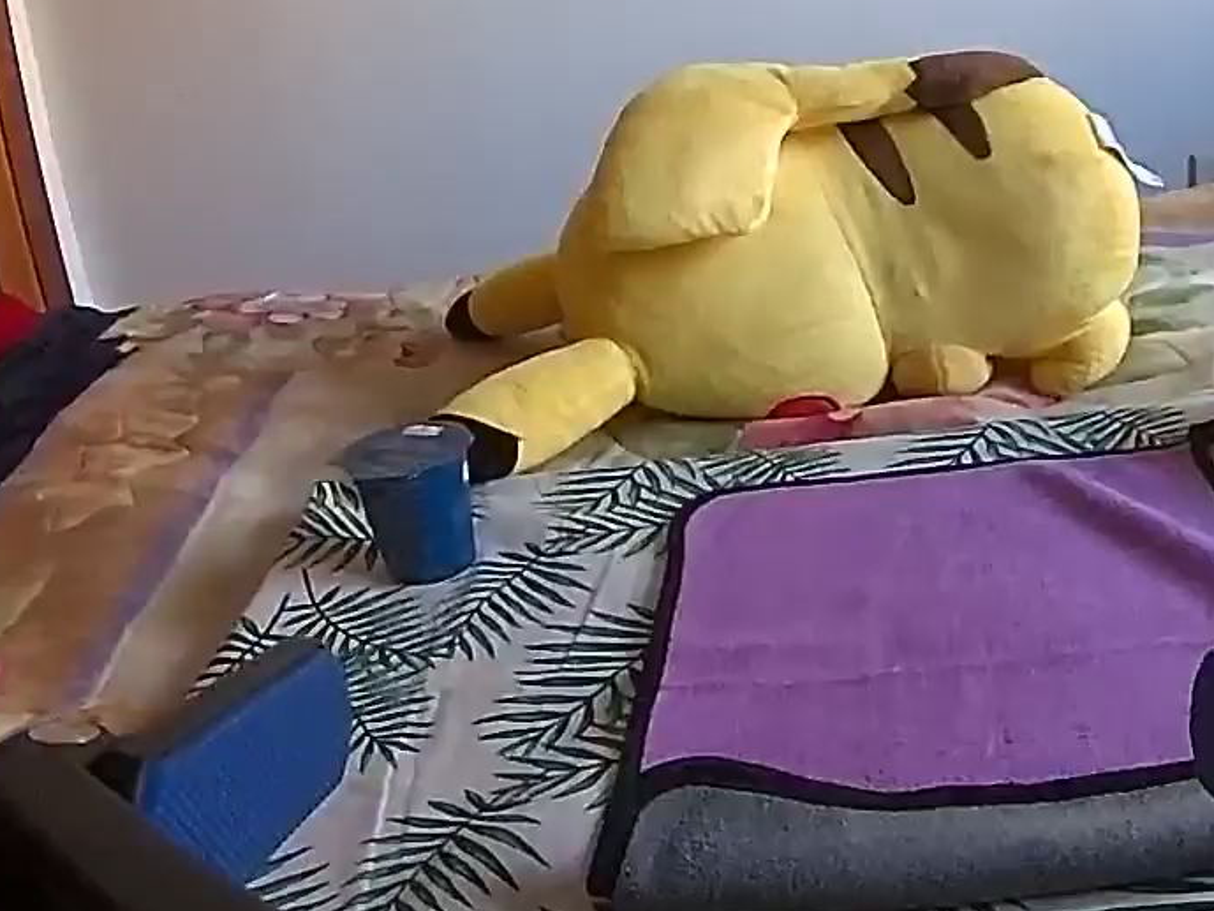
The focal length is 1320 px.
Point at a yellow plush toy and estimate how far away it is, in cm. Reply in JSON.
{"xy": [770, 235], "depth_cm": 79.4}
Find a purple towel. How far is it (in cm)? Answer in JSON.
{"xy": [908, 688], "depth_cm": 50.6}
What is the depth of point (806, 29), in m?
1.766
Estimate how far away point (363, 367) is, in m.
0.957
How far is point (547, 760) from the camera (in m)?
0.485
